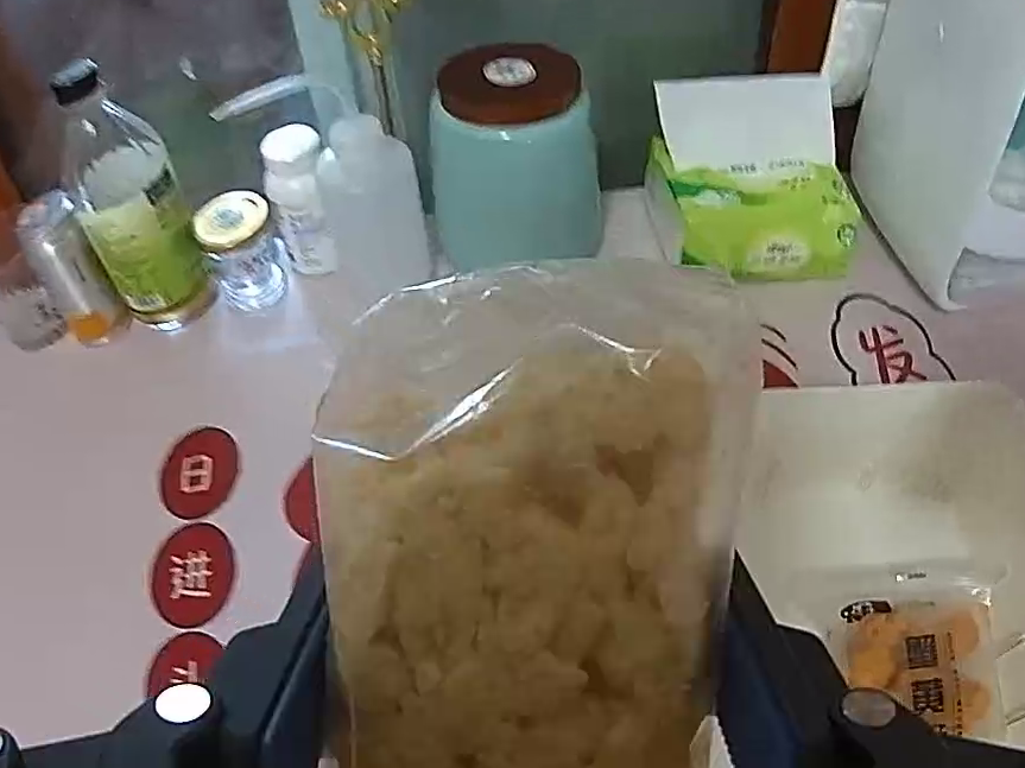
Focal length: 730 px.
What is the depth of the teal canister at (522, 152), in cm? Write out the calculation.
True span ≈ 10.1 cm
Edge pixels: (430, 164), (596, 144)
Span in pixels = √((596 − 430)² + (164 − 144)²) = 167 px
Depth = focal length × true span ÷ span in pixels = 730 × 10.1 ÷ 167 = 44.1 cm
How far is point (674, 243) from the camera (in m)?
0.458
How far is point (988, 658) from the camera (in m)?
0.272
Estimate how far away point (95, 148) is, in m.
0.376
